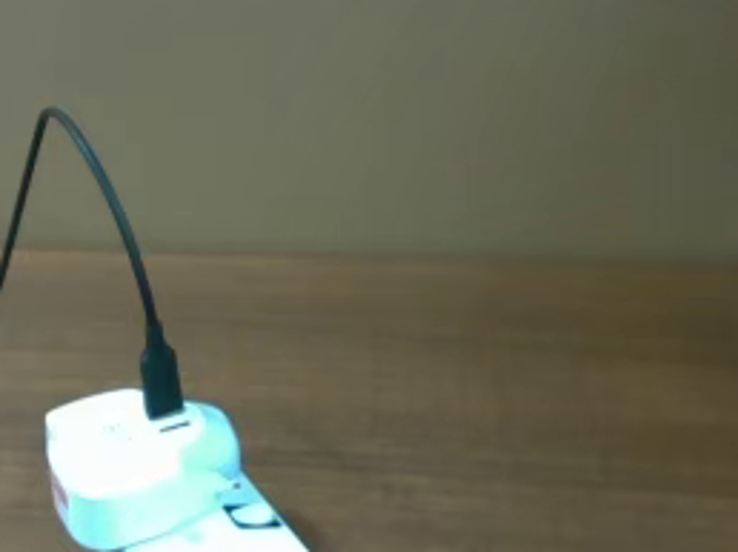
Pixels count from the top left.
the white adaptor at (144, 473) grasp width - 7 cm
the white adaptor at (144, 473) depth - 33 cm
